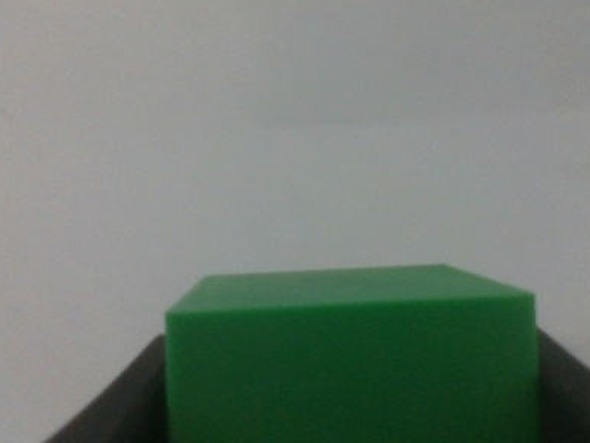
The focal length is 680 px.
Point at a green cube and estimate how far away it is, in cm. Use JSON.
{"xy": [351, 372], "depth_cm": 9.9}
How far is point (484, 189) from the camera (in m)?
0.261
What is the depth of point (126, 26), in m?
0.257
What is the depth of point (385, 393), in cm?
9.9
